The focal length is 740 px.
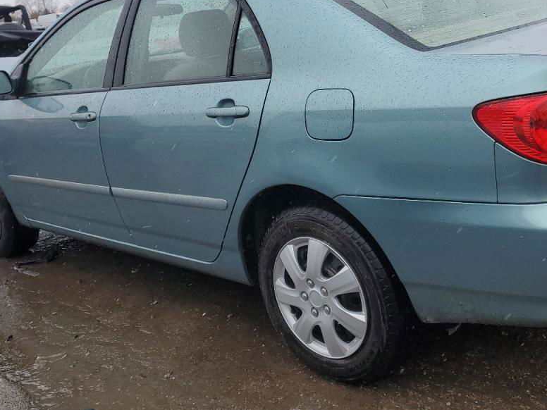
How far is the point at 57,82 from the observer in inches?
160

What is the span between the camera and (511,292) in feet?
7.35

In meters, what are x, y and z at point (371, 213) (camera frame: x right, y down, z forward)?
(0.33, 0.03, 2.45)

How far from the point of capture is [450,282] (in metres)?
2.35

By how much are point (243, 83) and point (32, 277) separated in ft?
7.70

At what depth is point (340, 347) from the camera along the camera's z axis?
2.76 metres

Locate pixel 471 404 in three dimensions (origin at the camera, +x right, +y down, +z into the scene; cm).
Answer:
(70, 70, 261)

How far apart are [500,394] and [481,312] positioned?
0.46 m

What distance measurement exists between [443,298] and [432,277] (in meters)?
0.08

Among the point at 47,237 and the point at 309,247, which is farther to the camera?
the point at 47,237

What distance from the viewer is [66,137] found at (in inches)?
152

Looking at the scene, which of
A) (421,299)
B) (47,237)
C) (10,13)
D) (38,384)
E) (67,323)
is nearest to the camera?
(421,299)

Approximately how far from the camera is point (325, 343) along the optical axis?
9.29 ft

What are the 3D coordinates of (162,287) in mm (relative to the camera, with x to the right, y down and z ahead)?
(-601, 444, 4127)

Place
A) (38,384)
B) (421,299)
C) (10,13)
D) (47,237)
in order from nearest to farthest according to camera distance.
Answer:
(421,299) < (38,384) < (47,237) < (10,13)

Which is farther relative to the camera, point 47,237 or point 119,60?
point 47,237

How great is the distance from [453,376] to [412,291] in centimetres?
54

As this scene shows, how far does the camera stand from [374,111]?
2.37 metres

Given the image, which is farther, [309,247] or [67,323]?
[67,323]

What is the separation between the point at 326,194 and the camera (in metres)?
2.55

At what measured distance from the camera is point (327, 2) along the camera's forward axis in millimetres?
2672

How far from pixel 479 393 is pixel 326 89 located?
1.22 m

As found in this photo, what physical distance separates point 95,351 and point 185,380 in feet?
1.95
